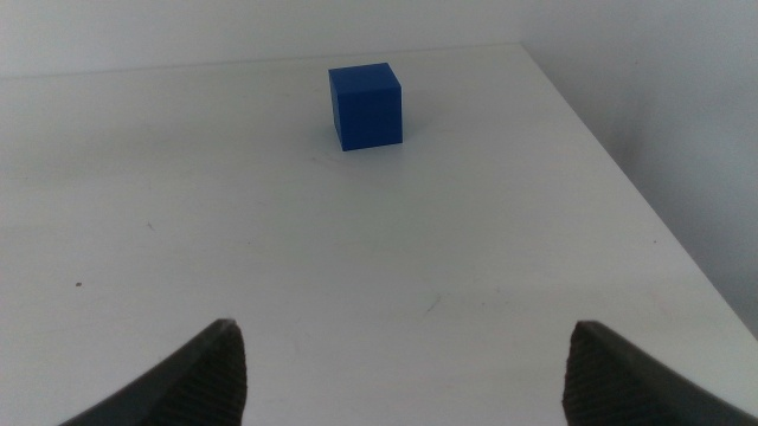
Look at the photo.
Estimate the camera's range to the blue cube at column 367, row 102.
Approx. 0.423 metres

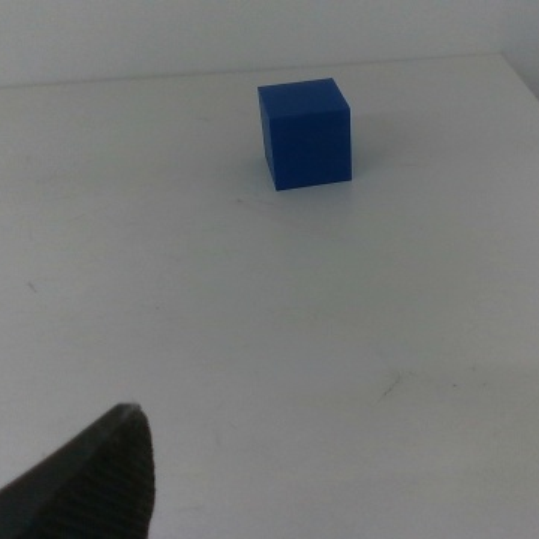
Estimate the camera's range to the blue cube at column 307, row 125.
Approx. 0.422 metres

